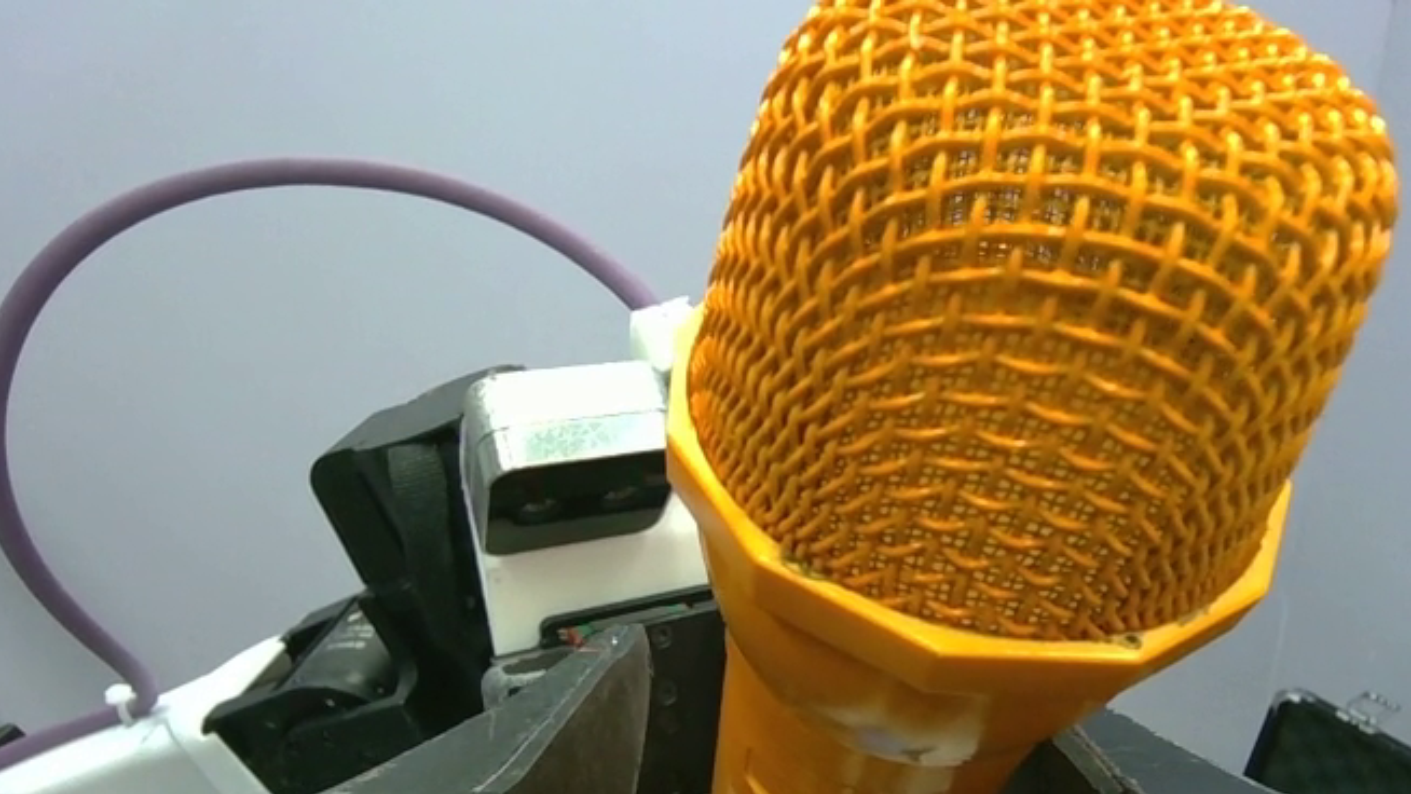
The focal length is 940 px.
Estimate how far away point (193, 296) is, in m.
0.567
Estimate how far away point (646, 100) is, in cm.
57.3
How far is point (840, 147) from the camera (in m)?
0.066
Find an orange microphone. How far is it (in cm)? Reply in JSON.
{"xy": [1060, 231], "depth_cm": 6.3}
